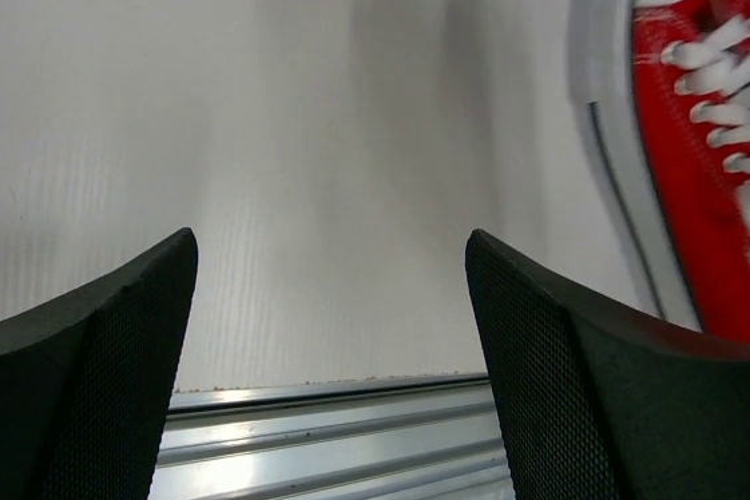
Operator: Hey, can you tell me whether the metal rail at (x=326, y=437) is closer to the camera or farther from it than the red shoe at (x=703, y=129)?
Robot: farther
Operator: Which way, left or right, should the red shoe at (x=703, y=129) be dragged across the image to reach the metal rail at (x=326, y=437)?
Robot: left
Operator: On screen, relative to the metal rail at (x=326, y=437), is the red shoe at (x=703, y=129) up or down?
Robot: up
